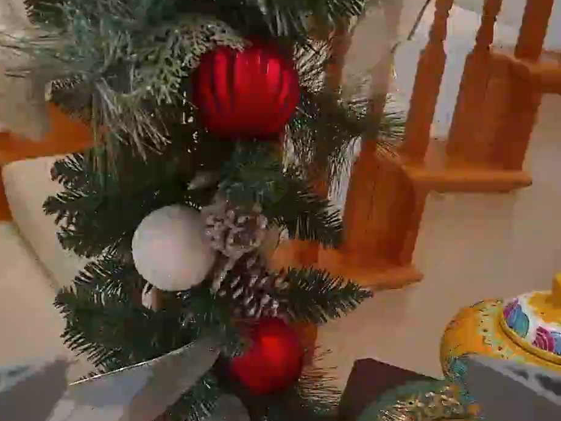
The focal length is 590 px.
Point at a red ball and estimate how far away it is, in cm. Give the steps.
Pixel: (243, 90)
Edge pixels: (192, 90), (299, 90)
Size in pixels = 299 - 192 = 107 px
Actual size ≈ 7.3 cm
Depth = focal length * actual size / size in pixels = 590 * 7.3 / 107 = 40.3 cm
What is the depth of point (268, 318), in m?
0.555
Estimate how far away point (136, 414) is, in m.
0.524
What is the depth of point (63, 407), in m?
0.540
